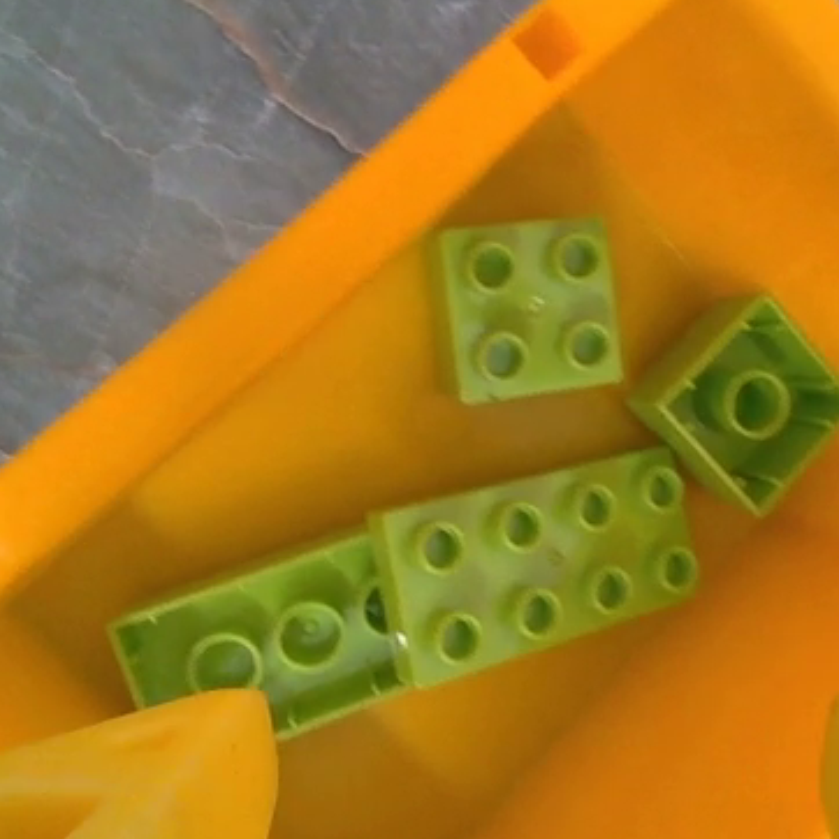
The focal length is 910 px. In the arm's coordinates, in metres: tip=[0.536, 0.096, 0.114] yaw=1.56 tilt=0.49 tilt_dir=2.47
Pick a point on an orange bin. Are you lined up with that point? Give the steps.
Orange bin: pixel (225, 330)
Where the gripper would land: (424, 567)
Offset right in the image: about -0.030 m
Offset up in the image: about 0.043 m
Image right, in the arm's axes = (cos(yaw), sin(yaw)) = (cos(1.56), sin(1.56)) = (0.011, 1.000)
Image up, in the arm's axes = (-sin(yaw), cos(yaw)) = (-1.000, 0.011)
Move = offset right * image right + offset up * image up = -0.030 * (0.011, 1.000) + 0.043 * (-1.000, 0.011) = (-0.043, -0.030) m
Goal = tip + move = (0.536, 0.096) + (-0.043, -0.030) = (0.493, 0.066) m
Distance to move = sqrt((-0.043)^2 + (-0.030)^2) = 0.052 m
Lined up (within 0.02 m)? 0.052 >= 0.02, so no
